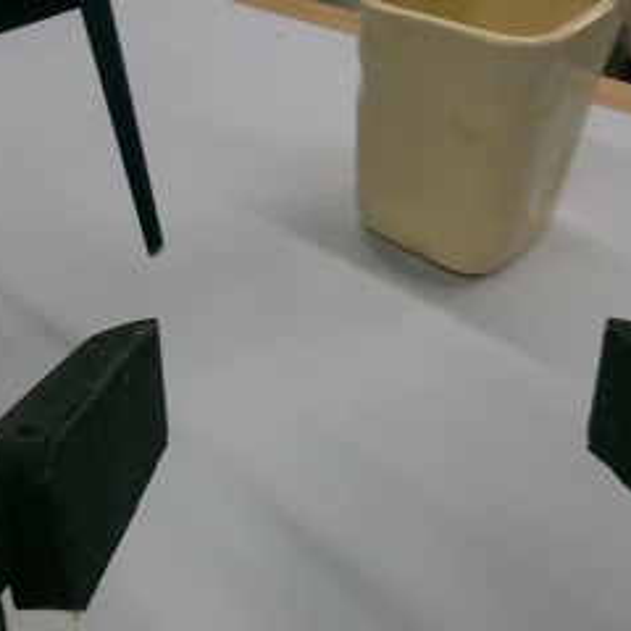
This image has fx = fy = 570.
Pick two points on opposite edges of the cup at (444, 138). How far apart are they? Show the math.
Real size ≈ 9.3 cm
Opposite edges: (358, 138), (579, 138)
Size in the image = 579 − 358 = 221 px
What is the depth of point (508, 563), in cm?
17.4
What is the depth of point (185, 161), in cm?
34.2
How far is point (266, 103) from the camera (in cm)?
39.1
